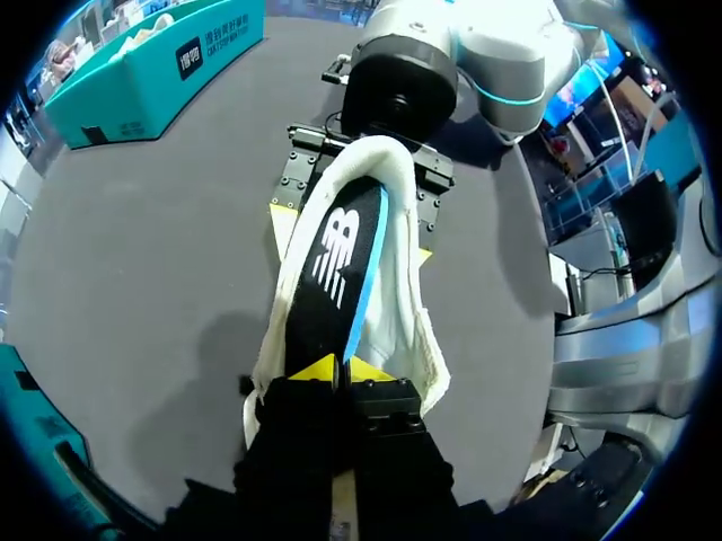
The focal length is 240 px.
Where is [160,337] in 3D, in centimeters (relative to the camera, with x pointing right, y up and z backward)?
(-16.9, -6.0, -15.4)

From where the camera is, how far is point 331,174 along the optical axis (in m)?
0.110

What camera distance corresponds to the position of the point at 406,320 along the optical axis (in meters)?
0.119

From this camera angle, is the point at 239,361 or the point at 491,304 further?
the point at 491,304

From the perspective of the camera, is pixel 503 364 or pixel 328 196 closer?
pixel 328 196

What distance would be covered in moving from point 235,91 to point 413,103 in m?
0.296

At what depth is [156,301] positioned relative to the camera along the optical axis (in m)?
0.161

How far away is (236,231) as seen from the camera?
0.198m

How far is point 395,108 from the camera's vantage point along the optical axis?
11.9cm

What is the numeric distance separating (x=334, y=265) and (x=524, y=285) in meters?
0.281

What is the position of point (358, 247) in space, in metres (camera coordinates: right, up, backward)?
(0.003, 0.011, -0.119)

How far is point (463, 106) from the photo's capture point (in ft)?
1.192

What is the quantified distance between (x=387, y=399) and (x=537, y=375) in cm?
30.6

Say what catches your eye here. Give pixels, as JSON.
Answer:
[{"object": "black insole", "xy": [332, 258]}]

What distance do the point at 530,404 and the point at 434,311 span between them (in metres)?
0.218

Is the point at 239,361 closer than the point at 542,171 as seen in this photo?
Yes

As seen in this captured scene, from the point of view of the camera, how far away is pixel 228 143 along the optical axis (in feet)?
0.722

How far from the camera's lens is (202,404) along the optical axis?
0.148 m
